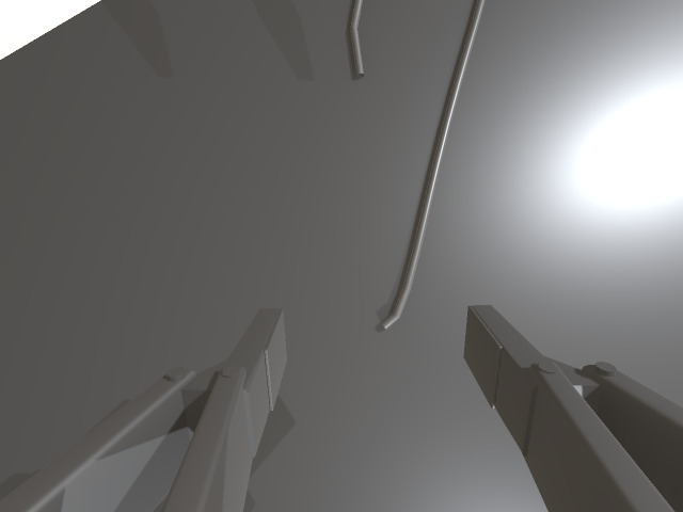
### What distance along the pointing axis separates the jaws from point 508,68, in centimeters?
roughly 16.0 centimeters

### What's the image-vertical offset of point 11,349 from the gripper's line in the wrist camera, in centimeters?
6.5 centimeters down

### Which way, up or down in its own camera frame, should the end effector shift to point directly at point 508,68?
up

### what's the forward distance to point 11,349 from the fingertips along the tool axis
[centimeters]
roughly 9.0 centimeters

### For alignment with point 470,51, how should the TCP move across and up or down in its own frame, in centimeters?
7.7 centimeters to the right and 13.6 centimeters up

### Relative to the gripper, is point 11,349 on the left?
yes

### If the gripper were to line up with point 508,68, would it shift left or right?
right

